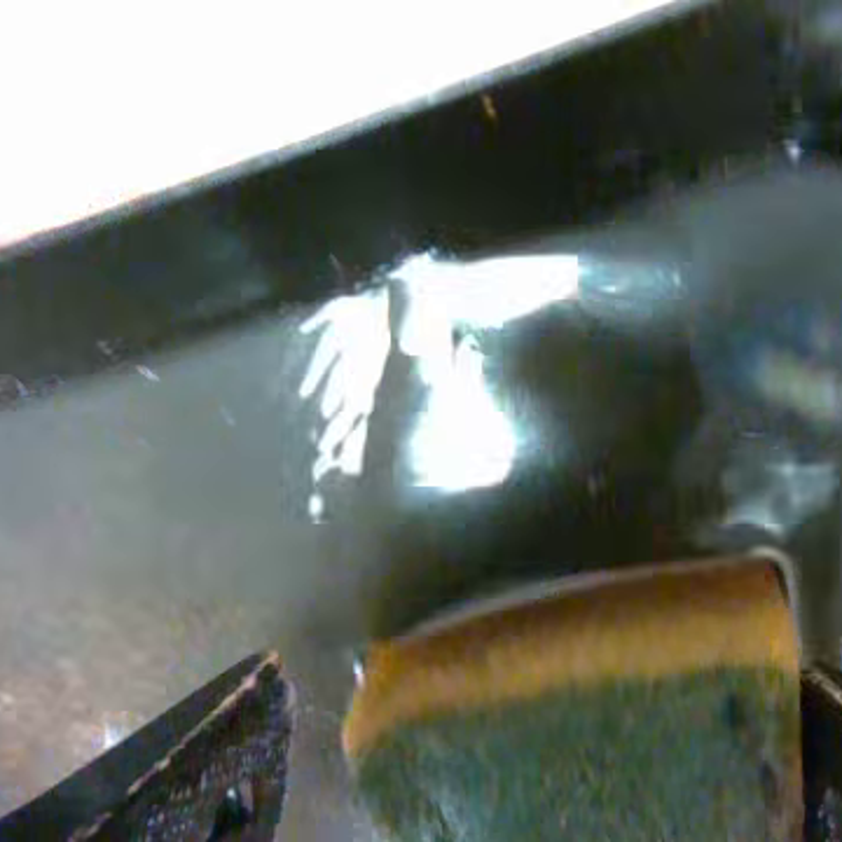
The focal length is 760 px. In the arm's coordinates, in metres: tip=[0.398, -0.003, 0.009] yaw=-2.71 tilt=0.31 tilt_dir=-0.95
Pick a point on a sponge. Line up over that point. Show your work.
Sponge: pixel (578, 716)
Where the gripper would land: (531, 696)
Offset right in the image ≈ 0.005 m
Offset up in the image ≈ 0.002 m
Image right, in the arm's axes = (cos(yaw), sin(yaw)) = (cos(-2.71), sin(-2.71)) = (-0.908, -0.418)
Image up, in the arm's axes = (-sin(yaw), cos(yaw)) = (0.418, -0.908)
Move = offset right × image right + offset up × image up = 0.005 × (-0.908, -0.418) + 0.002 × (0.418, -0.908) = (-0.004, -0.004) m
Goal = tip + move = (0.398, -0.003) + (-0.004, -0.004) = (0.394, -0.007) m
Length of the move = √((-0.004)² + (-0.004)²) = 0.006 m
Already lined up (within 0.02 m)? 0.006 < 0.02, so yes
